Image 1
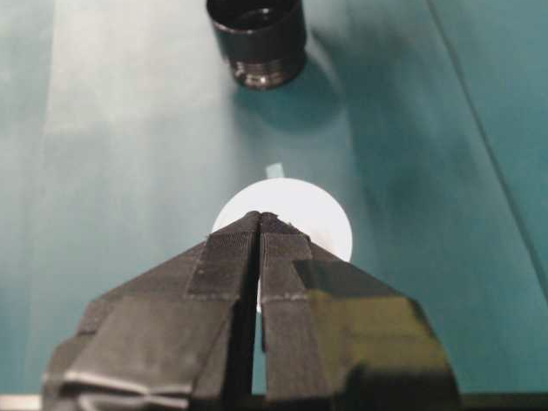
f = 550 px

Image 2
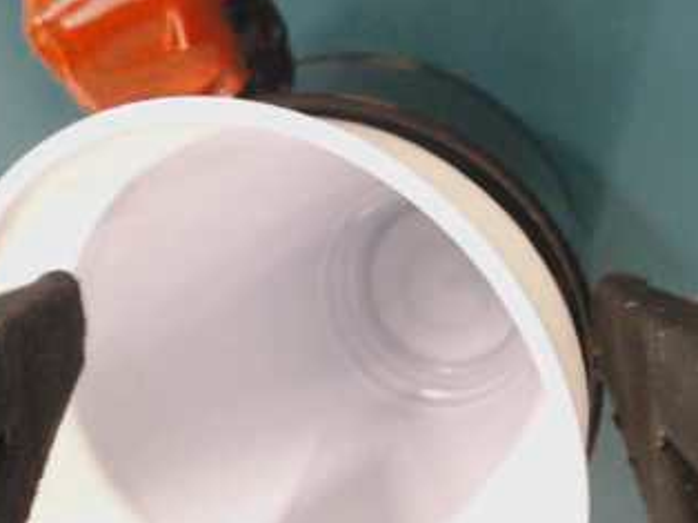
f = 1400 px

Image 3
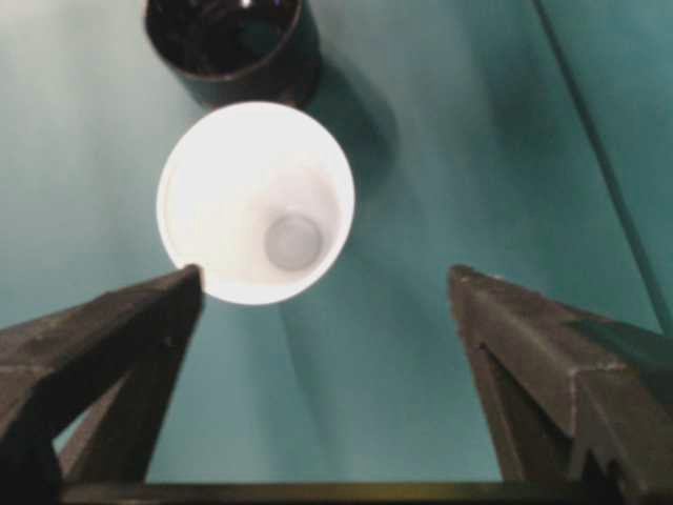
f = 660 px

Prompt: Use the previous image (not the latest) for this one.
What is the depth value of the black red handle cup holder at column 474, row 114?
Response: Relative to the camera, the black red handle cup holder at column 474, row 114 sits at a depth of 0.229m.

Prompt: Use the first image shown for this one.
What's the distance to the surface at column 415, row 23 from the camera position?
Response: The camera sees the surface at column 415, row 23 at a depth of 0.460m.

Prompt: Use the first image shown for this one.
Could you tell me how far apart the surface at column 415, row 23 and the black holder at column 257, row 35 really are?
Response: distance from the surface at column 415, row 23 to the black holder at column 257, row 35 is roughly 0.151m

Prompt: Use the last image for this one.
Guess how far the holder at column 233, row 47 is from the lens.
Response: The distance from the camera to the holder at column 233, row 47 comes out to 0.337m.

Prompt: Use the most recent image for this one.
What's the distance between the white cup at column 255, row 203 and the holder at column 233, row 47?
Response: The 3D distance between the white cup at column 255, row 203 and the holder at column 233, row 47 comes to 0.088m.

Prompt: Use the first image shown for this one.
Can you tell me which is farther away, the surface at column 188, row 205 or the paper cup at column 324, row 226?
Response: Comparing the surface at column 188, row 205 with the paper cup at column 324, row 226, the object at greater depth is the surface at column 188, row 205.

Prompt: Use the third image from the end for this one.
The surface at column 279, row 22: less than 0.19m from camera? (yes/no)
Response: No.

